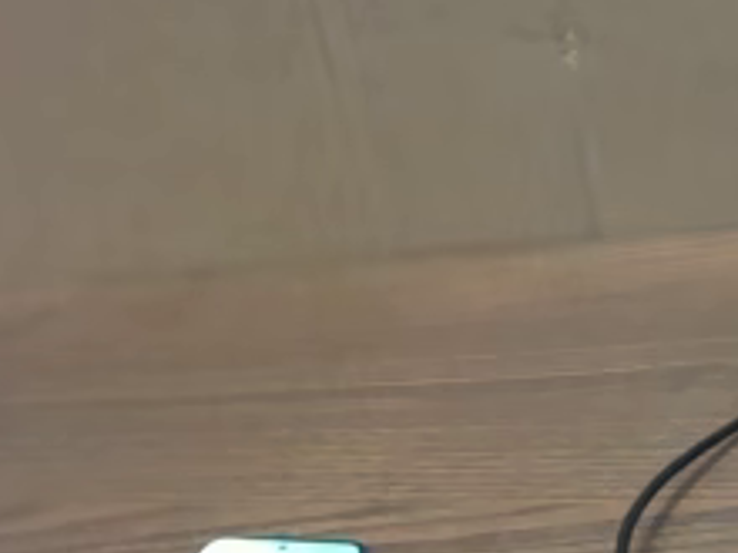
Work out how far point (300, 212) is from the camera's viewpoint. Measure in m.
Close to 0.735 meters.
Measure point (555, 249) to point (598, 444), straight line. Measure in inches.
Close to 8.5 inches.
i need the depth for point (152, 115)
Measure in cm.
74.8 centimeters.
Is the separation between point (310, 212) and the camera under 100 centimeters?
Yep.
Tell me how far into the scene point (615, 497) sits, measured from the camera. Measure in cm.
Its depth is about 41.9 centimeters.
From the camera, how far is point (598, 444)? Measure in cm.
Roughly 45.5 centimeters.
